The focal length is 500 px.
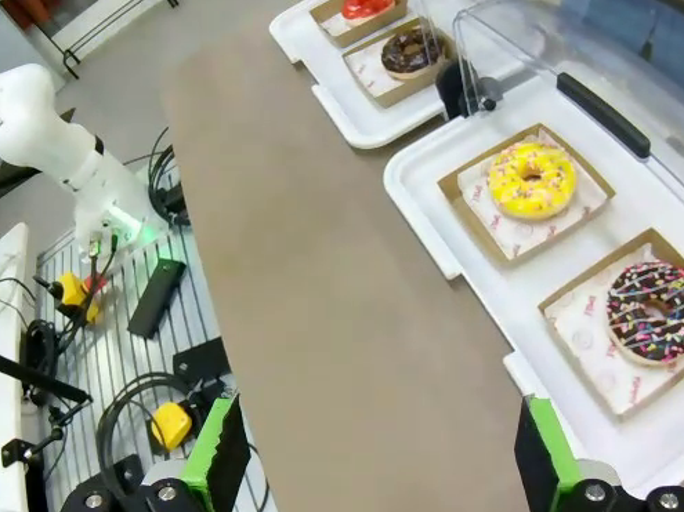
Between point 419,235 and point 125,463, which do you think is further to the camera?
point 125,463

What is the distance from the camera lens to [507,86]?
55.6 centimetres

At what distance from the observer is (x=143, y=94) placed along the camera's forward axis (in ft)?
9.81

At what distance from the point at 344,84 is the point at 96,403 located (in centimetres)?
68.0

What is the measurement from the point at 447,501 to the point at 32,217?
3.34m

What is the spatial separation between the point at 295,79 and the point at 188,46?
9.040ft

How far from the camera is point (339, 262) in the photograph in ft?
1.86

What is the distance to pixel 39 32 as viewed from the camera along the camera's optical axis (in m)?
3.53

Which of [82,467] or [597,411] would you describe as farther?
[82,467]

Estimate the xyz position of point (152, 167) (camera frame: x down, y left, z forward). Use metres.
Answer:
(-0.181, 0.387, 0.967)

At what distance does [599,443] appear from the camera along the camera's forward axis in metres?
0.37

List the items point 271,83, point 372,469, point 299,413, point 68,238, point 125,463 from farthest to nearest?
point 68,238
point 271,83
point 125,463
point 299,413
point 372,469

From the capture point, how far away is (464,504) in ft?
1.27

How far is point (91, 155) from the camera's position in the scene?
0.85 metres

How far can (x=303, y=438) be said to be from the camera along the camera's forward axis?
1.555ft

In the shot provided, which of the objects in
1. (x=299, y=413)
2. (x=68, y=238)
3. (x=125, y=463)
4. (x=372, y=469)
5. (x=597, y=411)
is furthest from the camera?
(x=68, y=238)

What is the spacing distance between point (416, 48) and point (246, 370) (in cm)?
49.2

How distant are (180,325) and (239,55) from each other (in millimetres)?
515

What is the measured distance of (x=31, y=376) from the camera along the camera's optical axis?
1.958 feet

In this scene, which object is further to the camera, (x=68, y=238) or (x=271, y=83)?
(x=68, y=238)

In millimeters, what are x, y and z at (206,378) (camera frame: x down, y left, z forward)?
(184, 205, 722)

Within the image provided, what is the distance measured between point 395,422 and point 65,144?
748 millimetres

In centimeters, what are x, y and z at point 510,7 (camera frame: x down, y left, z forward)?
(-24.9, -16.6, 43.8)
